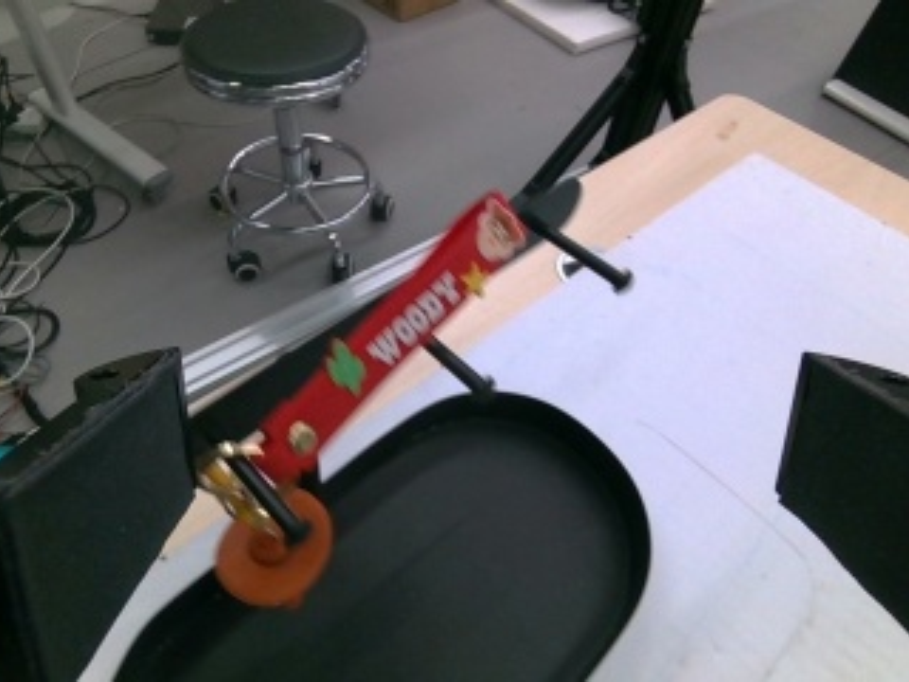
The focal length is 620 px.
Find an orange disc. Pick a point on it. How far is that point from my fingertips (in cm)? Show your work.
Where the fingertips would meet: at (476, 382), depth: about 11.4 cm
Orange disc: at (274, 564), depth: about 21.0 cm
Forward = object depth - fingertip depth = 21.0 - 11.4 = 9.6 cm
Right of the fingertips: about -6.1 cm
Down from the fingertips: about 6.8 cm
Total distance = sqrt(forward^2 + right^2 + down^2) = sqrt(9.6^2 + (-6.1)^2 + 6.8^2) = 13.3 cm
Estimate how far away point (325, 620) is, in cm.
30.9
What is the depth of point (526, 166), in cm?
158.2
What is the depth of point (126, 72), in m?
1.747
